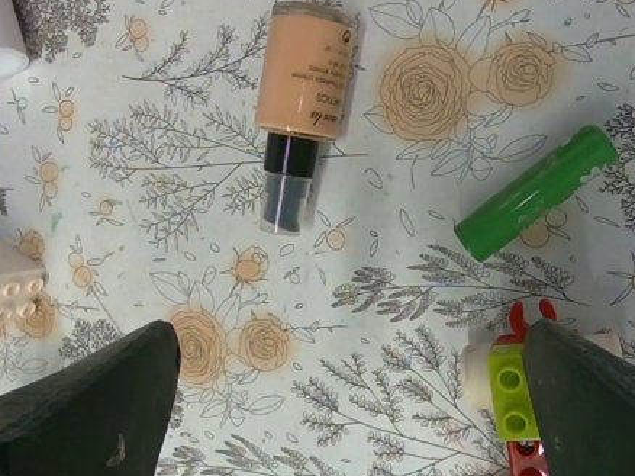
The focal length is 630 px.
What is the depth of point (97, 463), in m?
0.102
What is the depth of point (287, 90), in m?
0.256
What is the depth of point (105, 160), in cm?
33.2
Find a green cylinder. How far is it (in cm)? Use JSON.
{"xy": [554, 177], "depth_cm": 24.2}
